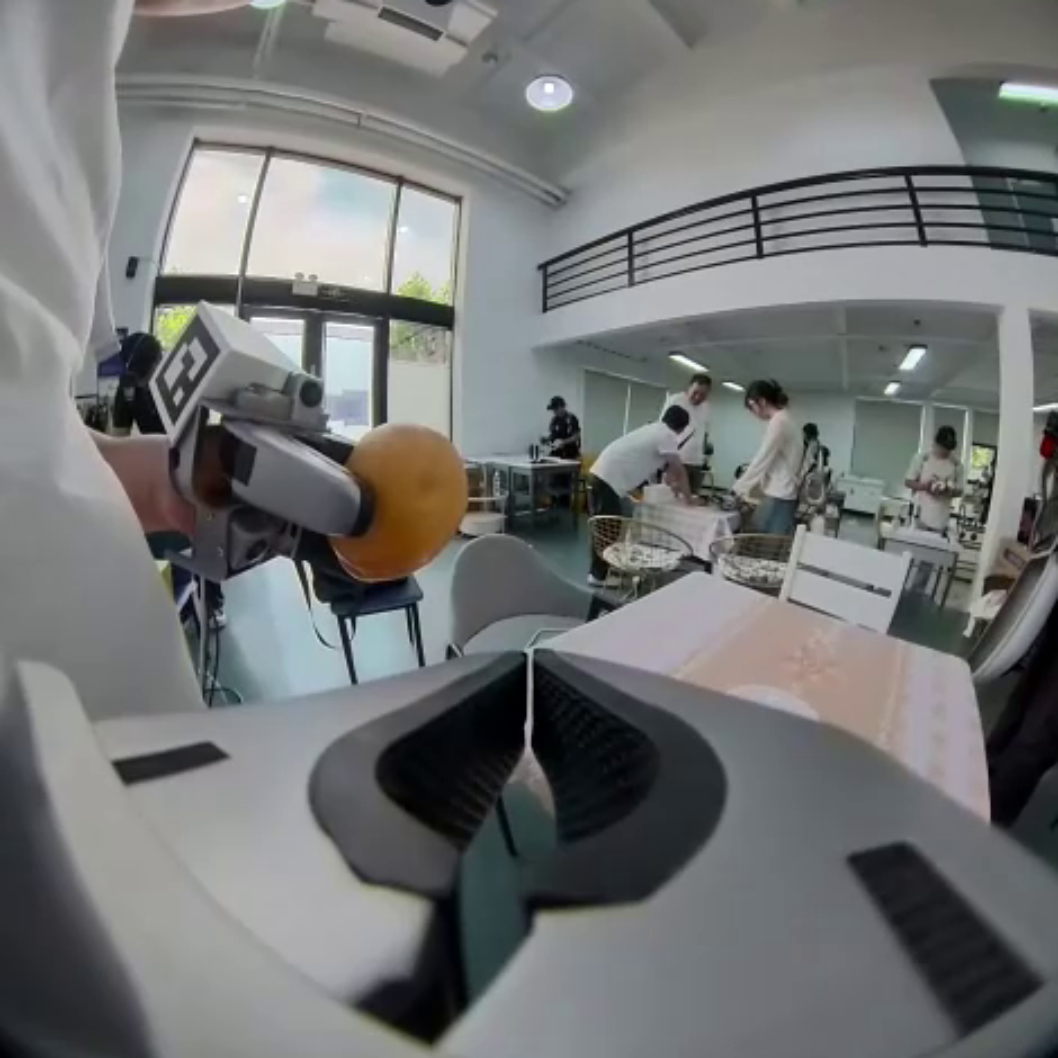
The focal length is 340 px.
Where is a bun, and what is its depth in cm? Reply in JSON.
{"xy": [401, 498], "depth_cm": 14.5}
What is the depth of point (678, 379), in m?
6.42
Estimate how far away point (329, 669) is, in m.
1.49
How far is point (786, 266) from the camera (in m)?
2.38
